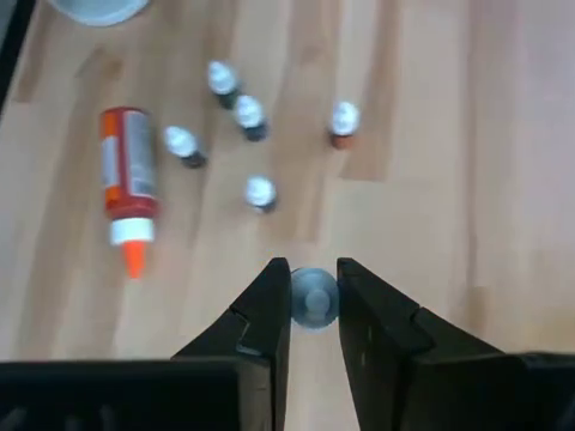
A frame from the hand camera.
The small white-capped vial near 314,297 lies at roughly 0.10 meters from the camera.
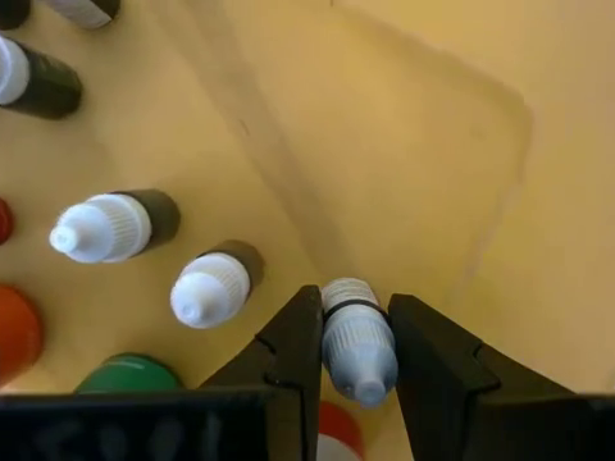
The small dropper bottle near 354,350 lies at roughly 0.09 meters from the camera.
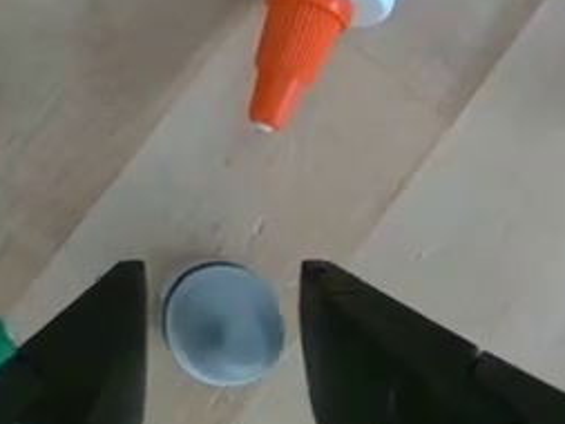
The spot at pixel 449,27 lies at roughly 0.15 meters from the camera.
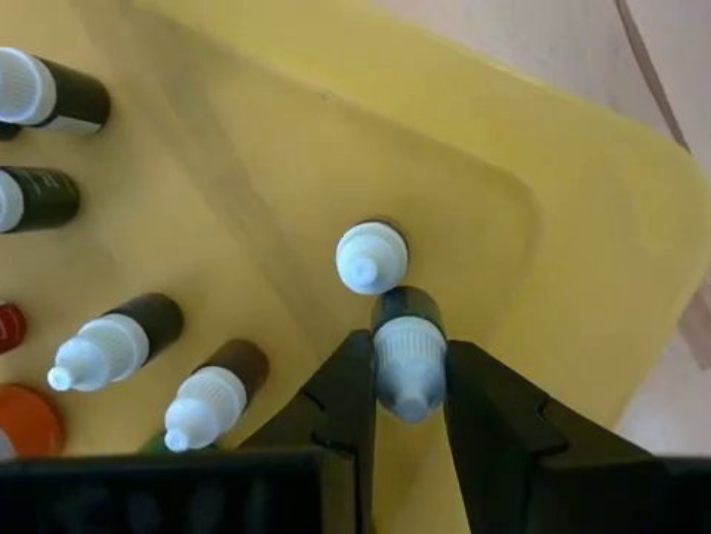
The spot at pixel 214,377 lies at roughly 0.13 meters from the camera.
